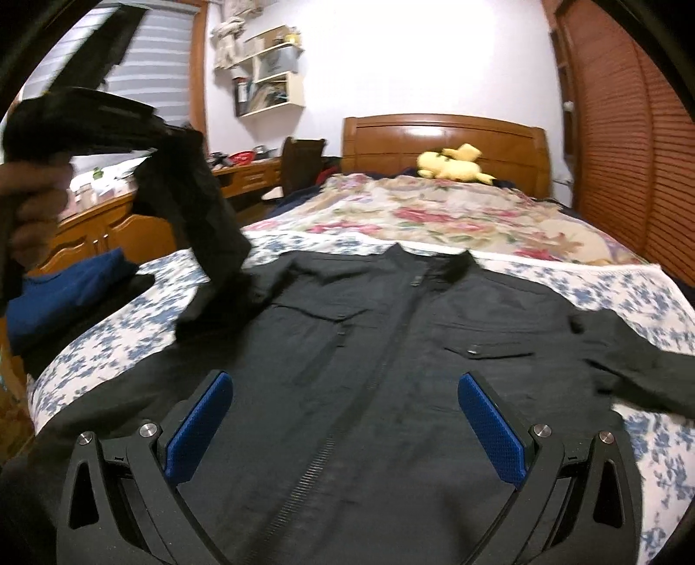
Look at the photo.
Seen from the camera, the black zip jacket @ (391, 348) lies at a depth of 0.32m.
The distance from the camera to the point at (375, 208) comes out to 1.04m.
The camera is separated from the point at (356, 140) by 1.62m.
